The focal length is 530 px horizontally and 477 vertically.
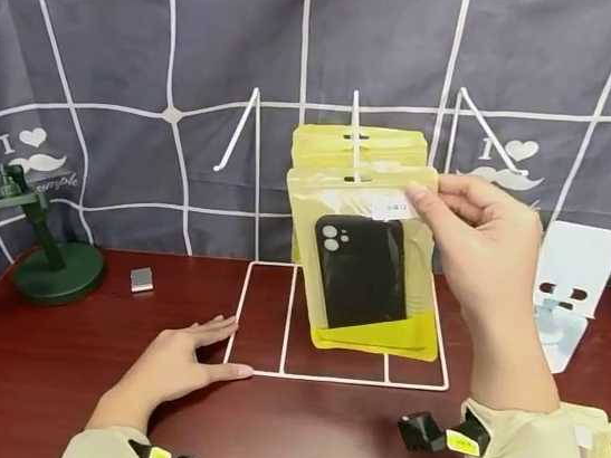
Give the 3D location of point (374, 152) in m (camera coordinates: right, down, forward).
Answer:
(0.062, -0.076, 0.493)

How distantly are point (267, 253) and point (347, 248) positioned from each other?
0.33 metres

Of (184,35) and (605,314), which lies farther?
(605,314)

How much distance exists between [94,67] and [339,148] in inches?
13.61

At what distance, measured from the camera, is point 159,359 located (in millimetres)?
545

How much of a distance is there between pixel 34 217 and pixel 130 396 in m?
0.30

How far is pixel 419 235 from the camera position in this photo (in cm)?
44.0

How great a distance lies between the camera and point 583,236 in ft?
1.98

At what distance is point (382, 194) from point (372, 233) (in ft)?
0.13

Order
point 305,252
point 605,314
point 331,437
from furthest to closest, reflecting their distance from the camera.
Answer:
point 605,314
point 331,437
point 305,252

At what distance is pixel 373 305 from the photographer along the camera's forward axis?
48.6 centimetres

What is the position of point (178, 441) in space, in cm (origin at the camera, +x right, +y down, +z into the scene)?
(-13.3, 24.8, 53.3)

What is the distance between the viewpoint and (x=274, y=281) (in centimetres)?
74.3

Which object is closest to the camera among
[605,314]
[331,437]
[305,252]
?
[305,252]

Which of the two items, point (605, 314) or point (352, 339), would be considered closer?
point (352, 339)

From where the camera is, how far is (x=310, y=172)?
1.454ft

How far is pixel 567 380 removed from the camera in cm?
60.8

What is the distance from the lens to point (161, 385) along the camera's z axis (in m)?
0.53

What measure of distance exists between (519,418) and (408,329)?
142 millimetres

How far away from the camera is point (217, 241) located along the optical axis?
0.77 metres

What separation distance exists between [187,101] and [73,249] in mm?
313

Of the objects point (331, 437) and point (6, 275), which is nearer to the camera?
point (331, 437)

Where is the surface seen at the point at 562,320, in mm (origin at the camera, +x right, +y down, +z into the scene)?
(314, 126, 679)
